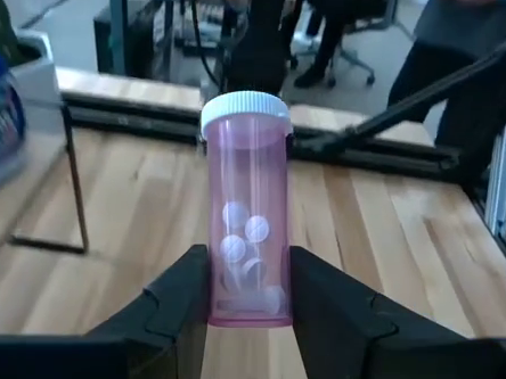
Horizontal position check: is the pink bottle right or left of the white pot seen at (37, 83) in the image? Answer: right
To reach the white cap seen at (236, 101), which way would the white pot seen at (37, 83) need to slide across the image, right or left? Answer: right
Is the gripper opening of 1 centimeter too narrow to fit around the pink bottle? Answer: Yes
If the robot picked up the white cap seen at (236, 101) and carried it to the white pot seen at (37, 83), would that object end up farther from the camera or closer to it than where it started? Answer: farther
Suppose the pink bottle doesn't move. Would the white pot seen at (37, 83) have to travel farther from the camera or closer to the camera to reach it? Answer: closer
